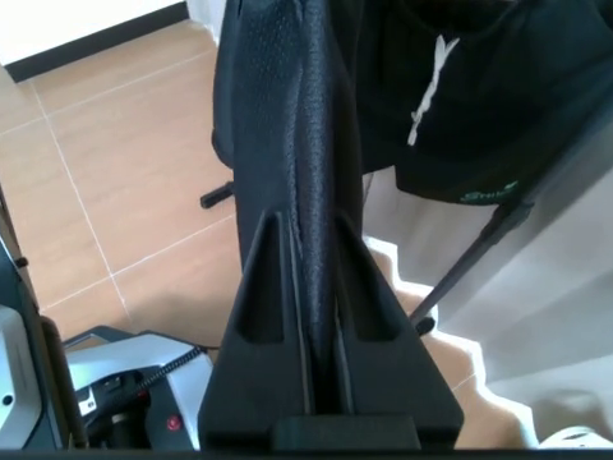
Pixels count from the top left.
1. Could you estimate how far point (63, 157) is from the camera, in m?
It's about 1.442m away.
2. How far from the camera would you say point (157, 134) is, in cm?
I'd say 152.3cm.
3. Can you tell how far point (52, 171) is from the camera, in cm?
141.0cm or so.
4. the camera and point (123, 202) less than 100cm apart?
No.
